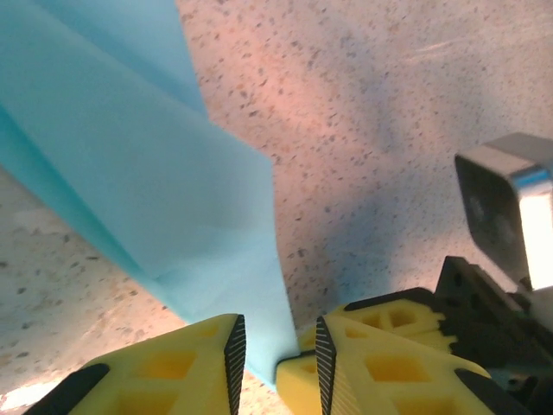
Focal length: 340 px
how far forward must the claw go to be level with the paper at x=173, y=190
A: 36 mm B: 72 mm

A

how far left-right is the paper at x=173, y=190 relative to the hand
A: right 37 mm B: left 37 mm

B

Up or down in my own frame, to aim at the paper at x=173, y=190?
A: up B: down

A

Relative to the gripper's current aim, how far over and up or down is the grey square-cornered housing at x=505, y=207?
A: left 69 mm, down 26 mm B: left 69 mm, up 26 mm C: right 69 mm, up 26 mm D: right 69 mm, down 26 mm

C

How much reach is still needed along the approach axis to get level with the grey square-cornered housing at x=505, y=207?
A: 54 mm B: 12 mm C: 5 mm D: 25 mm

D

